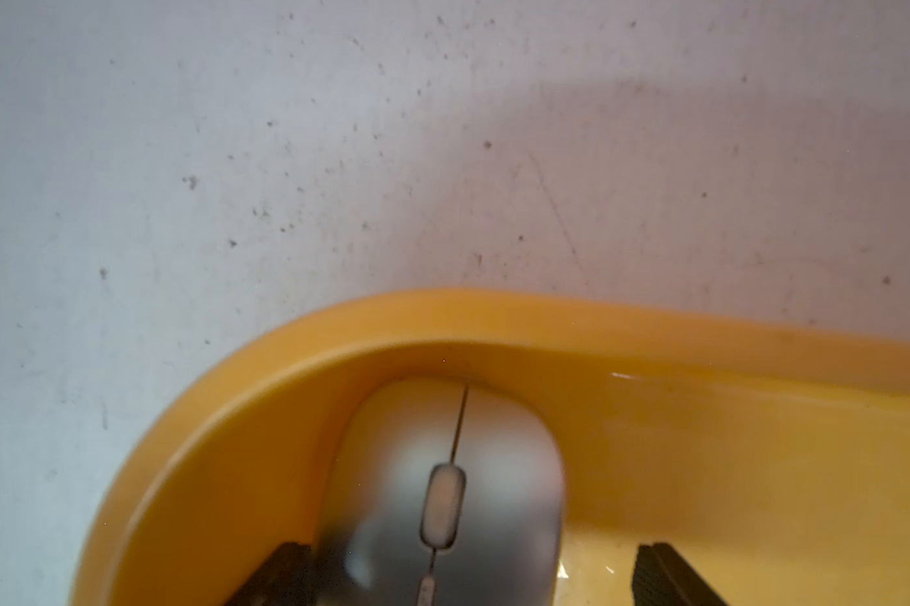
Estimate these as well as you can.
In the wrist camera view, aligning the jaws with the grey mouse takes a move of one centimetre left and one centimetre up.
